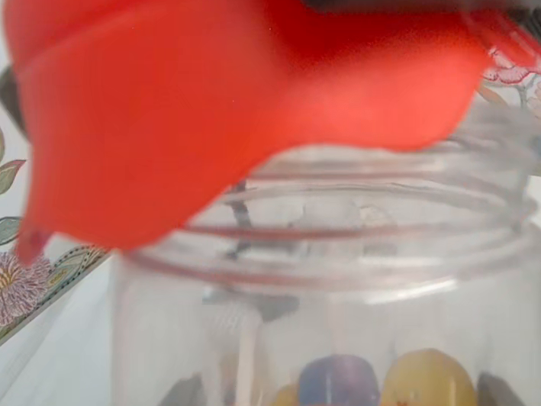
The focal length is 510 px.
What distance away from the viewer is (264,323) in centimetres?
5.7

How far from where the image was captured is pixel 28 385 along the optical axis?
1.804 ft

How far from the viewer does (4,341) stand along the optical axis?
634 mm

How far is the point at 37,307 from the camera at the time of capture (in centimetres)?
66.9

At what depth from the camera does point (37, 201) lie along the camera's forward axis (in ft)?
0.227

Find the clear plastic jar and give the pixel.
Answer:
(331, 297)

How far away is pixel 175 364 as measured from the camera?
62 mm

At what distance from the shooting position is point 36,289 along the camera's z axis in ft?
2.180

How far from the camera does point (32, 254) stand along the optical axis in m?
0.651
